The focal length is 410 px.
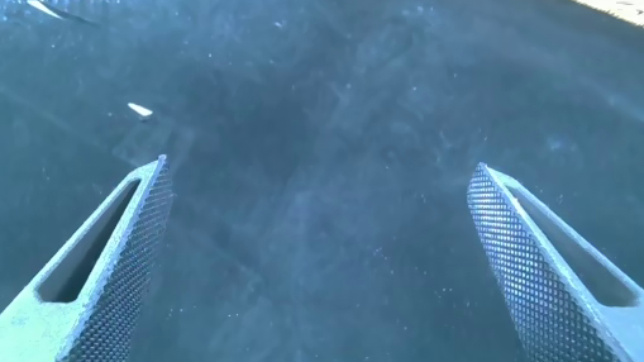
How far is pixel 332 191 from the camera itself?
0.298 metres

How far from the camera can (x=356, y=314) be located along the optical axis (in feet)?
0.880

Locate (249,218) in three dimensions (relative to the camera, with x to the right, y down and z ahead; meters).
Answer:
(-0.051, 0.026, 0.287)

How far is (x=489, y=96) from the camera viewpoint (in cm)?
33.5

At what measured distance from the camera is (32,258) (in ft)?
0.878

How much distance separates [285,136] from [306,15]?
115 millimetres

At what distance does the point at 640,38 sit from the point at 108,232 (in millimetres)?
433

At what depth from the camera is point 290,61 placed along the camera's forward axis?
1.104 ft

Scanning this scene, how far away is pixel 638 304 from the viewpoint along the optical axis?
8.2 centimetres

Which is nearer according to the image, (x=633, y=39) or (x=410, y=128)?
(x=410, y=128)

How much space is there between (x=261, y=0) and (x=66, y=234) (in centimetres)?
24.6

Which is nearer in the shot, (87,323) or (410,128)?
(87,323)

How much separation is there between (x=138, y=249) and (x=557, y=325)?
0.095m

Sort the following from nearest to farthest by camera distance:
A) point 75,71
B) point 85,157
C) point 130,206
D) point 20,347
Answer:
point 20,347
point 130,206
point 85,157
point 75,71

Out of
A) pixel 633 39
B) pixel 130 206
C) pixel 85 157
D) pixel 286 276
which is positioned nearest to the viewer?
pixel 130 206

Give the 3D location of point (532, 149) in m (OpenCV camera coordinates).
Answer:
(0.156, -0.023, 0.320)

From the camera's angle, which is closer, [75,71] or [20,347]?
[20,347]

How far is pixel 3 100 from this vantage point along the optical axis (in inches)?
12.18

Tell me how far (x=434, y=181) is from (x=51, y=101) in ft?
0.996

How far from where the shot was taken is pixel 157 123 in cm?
31.0

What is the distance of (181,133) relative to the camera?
1.010ft

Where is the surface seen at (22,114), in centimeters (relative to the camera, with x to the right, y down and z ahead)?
(-23.7, -5.3, 30.6)

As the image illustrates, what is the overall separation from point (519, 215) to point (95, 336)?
99mm
